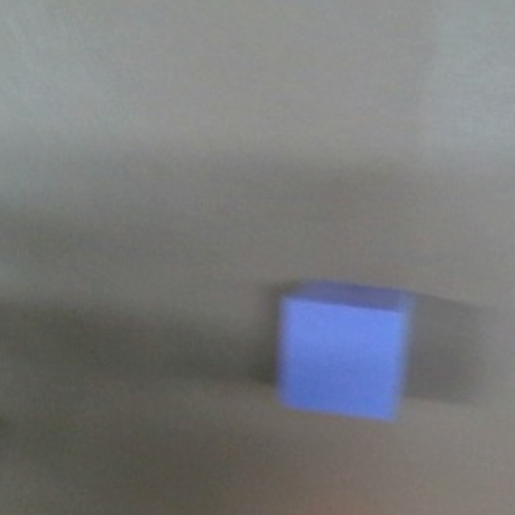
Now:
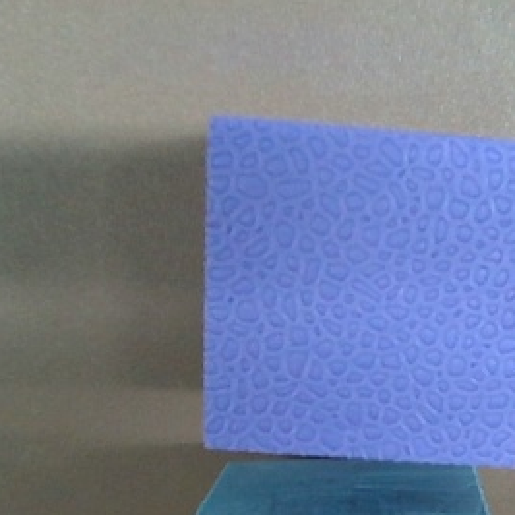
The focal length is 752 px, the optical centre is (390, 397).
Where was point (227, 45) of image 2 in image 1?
[312, 243]
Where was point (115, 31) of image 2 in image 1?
[269, 238]
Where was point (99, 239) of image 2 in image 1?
[260, 315]
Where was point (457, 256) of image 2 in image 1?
[377, 337]
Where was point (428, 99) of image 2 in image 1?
[391, 264]
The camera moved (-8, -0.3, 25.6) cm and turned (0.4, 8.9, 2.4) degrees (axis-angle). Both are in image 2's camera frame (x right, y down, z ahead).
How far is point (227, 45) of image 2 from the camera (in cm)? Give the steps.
Same point in image 1: (312, 243)
Lens distortion: small
Without the rotation = (312, 243) rotated by (-0.4, -8.9, -2.4) degrees = (185, 250)
Parallax in y = 250 - 45 = 205 px
Pixels from centre = 250 - 397 = -147 px
Depth = (focal length · move down - pixels from centre · move ahead) / parallax = (752 · (-0.3) - (-147) · 25.6) / 205 = (-225.6 - (-3763.2)) / 205 = 3537.6 / 205 = 17.3 cm
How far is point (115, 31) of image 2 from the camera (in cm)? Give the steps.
Same point in image 1: (269, 238)
Lens distortion: small
Without the rotation = (269, 238) rotated by (-0.4, -8.9, -2.4) degrees = (139, 245)
Parallax in y = 245 - 31 = 214 px
Pixels from centre = 245 - 397 = -152 px
Depth = (focal length · move down - pixels from centre · move ahead) / parallax = (752 · (-0.3) - (-152) · 25.6) / 214 = (-225.6 - (-3891.2)) / 214 = 3665.6 / 214 = 17.1 cm
